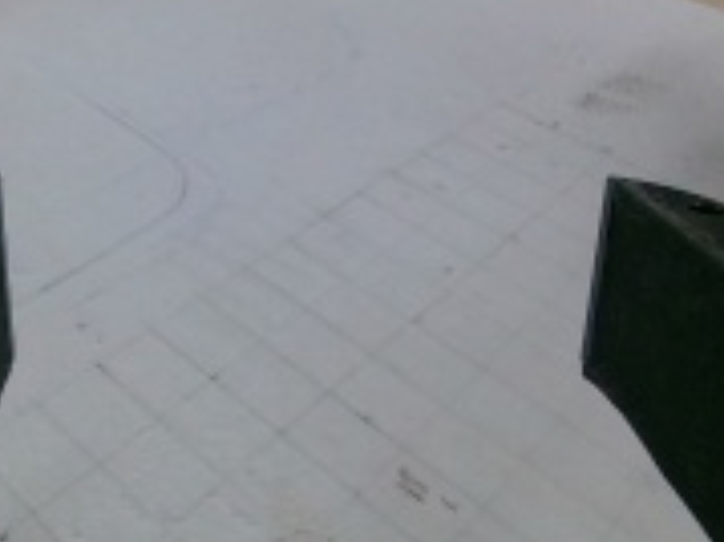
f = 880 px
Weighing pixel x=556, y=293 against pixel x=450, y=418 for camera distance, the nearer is pixel x=450, y=418.
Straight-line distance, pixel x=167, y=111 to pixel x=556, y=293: 15.3 cm.
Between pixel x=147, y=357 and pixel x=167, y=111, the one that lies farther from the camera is pixel x=167, y=111.
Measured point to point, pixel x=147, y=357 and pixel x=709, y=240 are 17.1 cm apart.
